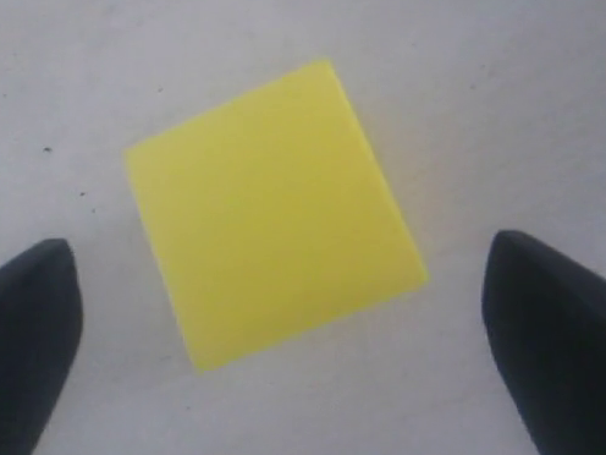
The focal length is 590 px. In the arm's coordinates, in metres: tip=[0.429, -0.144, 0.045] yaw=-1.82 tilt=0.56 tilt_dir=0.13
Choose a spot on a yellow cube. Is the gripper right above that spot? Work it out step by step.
Yellow cube: at (277, 234)
Going straight down, the gripper lands at: (287, 300)
Gap right in the picture: about -0.002 m
Gap up in the picture: about 0.016 m
Picture right, in the arm's axes = (cos(yaw), sin(yaw)) = (cos(-1.82), sin(-1.82)) = (-0.247, -0.969)
Picture up, in the arm's axes = (-sin(yaw), cos(yaw)) = (0.969, -0.247)
Move = gap right * picture right + gap up * picture up = -0.002 * (-0.247, -0.969) + 0.016 * (0.969, -0.247) = (0.016, -0.002) m
Goal = tip + move = (0.429, -0.144) + (0.016, -0.002) = (0.445, -0.146) m
Length of the move = sqrt(0.016^2 + (-0.002)^2) = 0.016 m
Lined up (within 0.02 m)? 0.016 < 0.02, so yes
